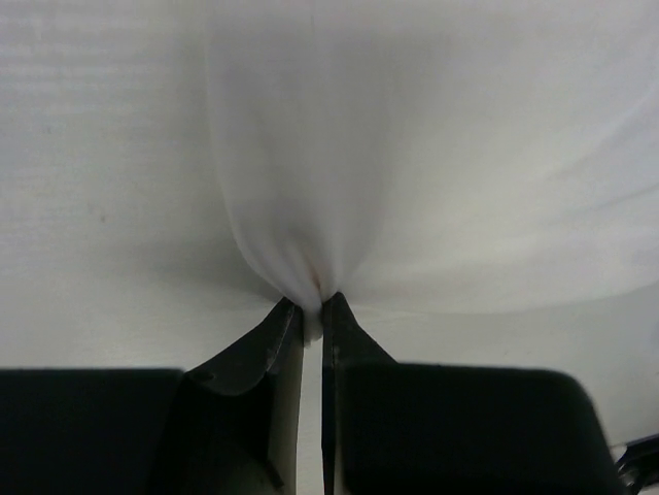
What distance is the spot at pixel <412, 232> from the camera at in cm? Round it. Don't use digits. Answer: fourteen centimetres
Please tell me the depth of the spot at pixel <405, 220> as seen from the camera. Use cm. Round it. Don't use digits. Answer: fourteen centimetres
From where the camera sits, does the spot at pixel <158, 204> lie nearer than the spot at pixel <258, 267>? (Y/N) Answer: Y
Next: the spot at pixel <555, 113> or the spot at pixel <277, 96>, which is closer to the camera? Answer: the spot at pixel <277, 96>
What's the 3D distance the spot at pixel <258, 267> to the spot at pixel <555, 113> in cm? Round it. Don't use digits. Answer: eleven centimetres
